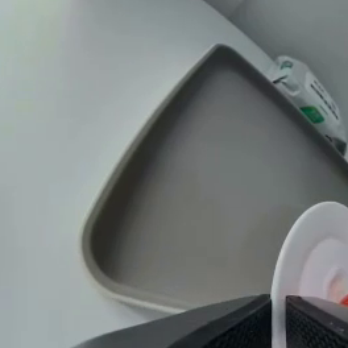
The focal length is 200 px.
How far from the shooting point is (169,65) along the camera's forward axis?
21.9 cm

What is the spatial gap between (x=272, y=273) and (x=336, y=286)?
5.9cm

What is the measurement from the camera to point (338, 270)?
95 millimetres

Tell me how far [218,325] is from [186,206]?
0.087 metres

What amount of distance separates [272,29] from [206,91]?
0.345 meters

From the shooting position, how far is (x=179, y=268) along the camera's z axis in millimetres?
125

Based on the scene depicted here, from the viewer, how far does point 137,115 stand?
0.179 m

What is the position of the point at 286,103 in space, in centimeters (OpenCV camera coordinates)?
(14.1, -10.2, 23.6)

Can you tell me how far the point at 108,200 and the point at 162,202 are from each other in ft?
0.123

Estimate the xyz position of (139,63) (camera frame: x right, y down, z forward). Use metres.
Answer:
(-0.040, -0.106, 0.203)

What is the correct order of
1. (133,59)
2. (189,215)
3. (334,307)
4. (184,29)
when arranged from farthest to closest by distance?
(184,29)
(133,59)
(189,215)
(334,307)

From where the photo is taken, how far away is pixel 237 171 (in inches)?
6.83

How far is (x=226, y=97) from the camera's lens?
0.206 meters

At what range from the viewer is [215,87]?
0.673 ft

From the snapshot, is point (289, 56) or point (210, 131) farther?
point (289, 56)

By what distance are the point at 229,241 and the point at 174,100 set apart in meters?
0.119

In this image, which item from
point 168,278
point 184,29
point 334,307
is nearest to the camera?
point 334,307

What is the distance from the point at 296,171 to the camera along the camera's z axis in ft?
0.680

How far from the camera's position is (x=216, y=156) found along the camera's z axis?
6.77 inches

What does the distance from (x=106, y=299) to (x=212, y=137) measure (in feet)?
0.475

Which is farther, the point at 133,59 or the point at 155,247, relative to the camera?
the point at 133,59

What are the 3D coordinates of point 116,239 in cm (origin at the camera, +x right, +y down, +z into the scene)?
(-3.5, 3.6, 12.1)
